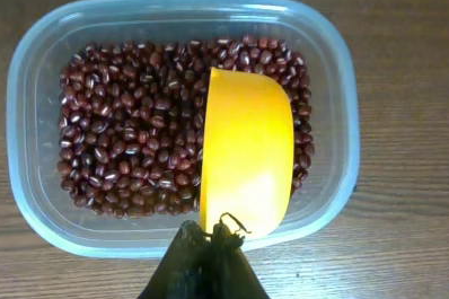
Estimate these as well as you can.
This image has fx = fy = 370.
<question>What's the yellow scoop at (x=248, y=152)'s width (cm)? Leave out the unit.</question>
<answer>2.6</answer>
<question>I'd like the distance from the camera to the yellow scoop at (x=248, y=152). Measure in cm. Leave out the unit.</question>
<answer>10.2</answer>
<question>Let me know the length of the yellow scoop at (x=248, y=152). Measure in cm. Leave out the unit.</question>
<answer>4.5</answer>
